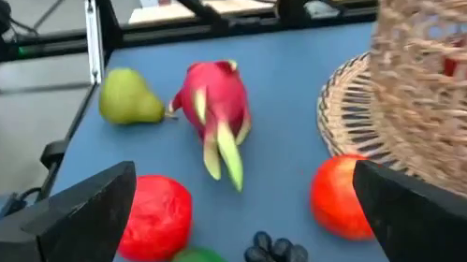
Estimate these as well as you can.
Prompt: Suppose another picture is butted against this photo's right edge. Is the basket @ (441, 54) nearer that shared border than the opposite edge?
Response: yes

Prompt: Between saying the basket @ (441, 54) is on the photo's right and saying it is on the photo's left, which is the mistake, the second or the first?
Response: the second

